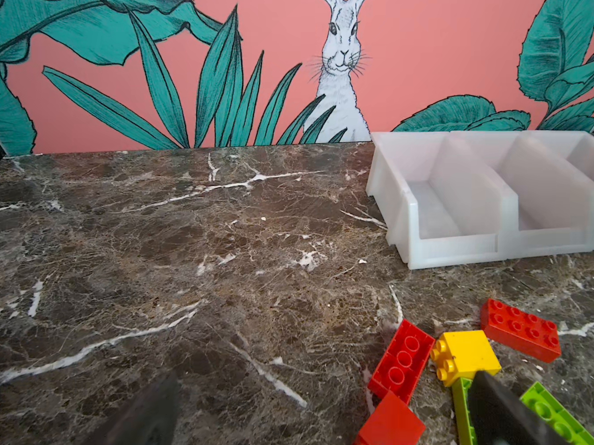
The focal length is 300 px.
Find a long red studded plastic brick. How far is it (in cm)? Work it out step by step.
Position in the image: (516, 329)
Endpoints: (513, 348), (528, 313)
Apparent size = √((528 − 513)² + (348 − 313)²) = 38 px
True size ≈ 3.7 cm
Depth = focal length × true size / apparent size = 300 × 3.7 / 38 = 29.2 cm
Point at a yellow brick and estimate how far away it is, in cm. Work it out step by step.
Position in the image: (463, 354)
Endpoints: (434, 362), (491, 347)
Apparent size = √((491 − 434)² + (362 − 347)²) = 59 px
True size ≈ 4.9 cm
Depth = focal length × true size / apparent size = 300 × 4.9 / 59 = 24.9 cm
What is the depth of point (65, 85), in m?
0.42
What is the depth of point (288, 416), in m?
0.23
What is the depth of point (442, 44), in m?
0.51
